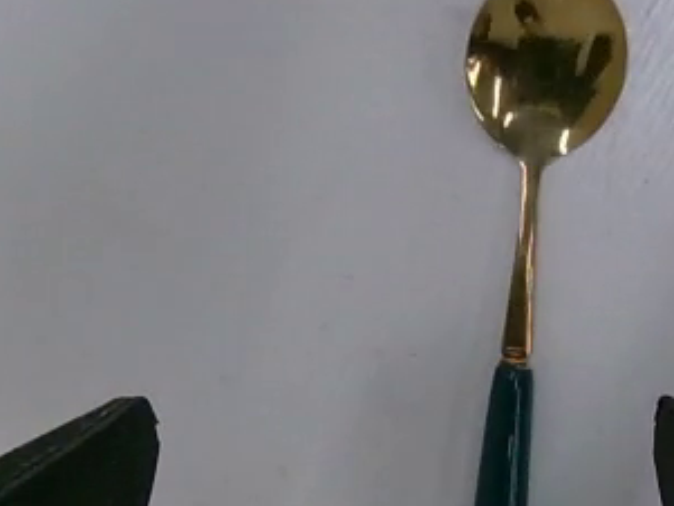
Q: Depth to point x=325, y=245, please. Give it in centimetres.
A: About 25.7 cm.
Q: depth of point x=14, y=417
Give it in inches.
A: It's roughly 12.1 in from the lens.
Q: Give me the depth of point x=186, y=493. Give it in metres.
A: Depth: 0.283 m.
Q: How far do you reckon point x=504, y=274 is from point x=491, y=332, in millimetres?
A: Roughly 17 mm in a straight line.
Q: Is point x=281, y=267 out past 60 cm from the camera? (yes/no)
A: No
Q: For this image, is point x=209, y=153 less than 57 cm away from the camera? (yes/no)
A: Yes
